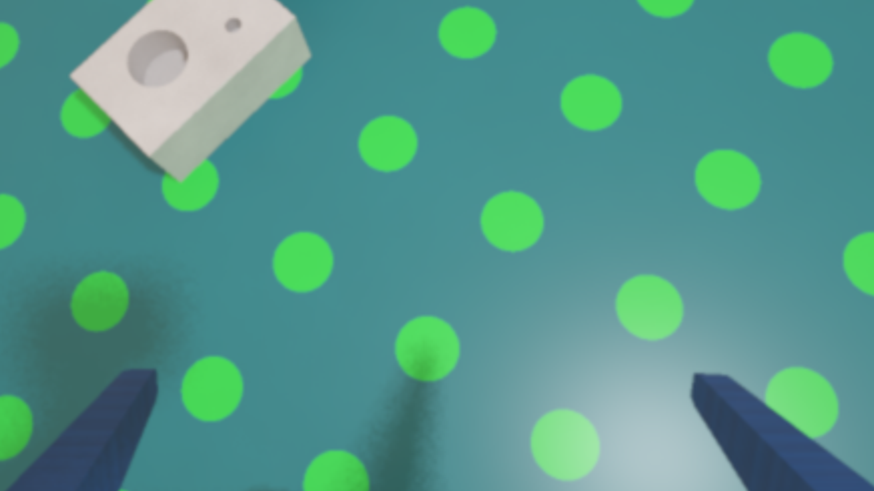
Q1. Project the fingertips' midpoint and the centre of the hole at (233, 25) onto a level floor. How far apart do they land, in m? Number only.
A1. 0.150

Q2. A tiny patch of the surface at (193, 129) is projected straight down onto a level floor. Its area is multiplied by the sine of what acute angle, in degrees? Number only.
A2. 1

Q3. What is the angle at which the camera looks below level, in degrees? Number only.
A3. 78

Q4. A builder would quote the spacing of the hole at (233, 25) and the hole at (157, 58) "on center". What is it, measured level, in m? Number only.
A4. 0.030

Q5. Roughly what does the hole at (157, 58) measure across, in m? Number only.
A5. 0.023

